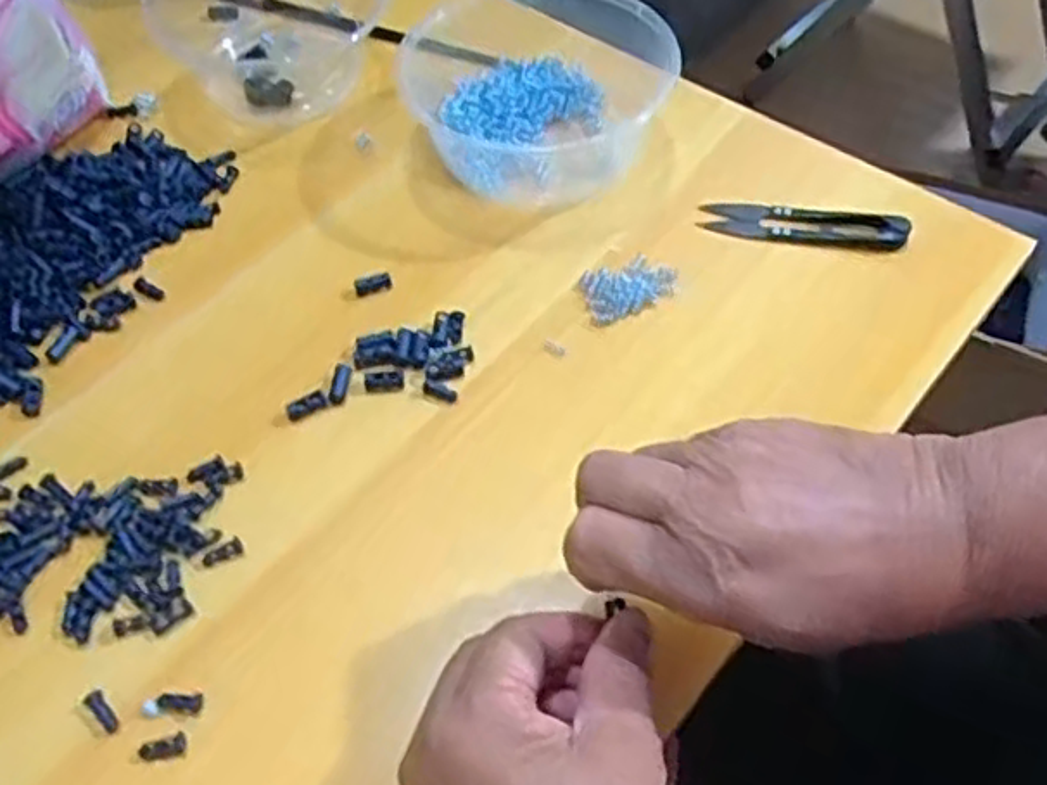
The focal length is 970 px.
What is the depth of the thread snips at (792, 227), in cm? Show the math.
Edges: (699, 210), (911, 228)
Physical size: about 10.9 cm
Size in pixels = sqrt((911 - 699)^2 + (228 - 210)^2) = 213 px
Depth = focal length * physical size / size in pixels = 970 * 10.9 / 213 = 49.6 cm
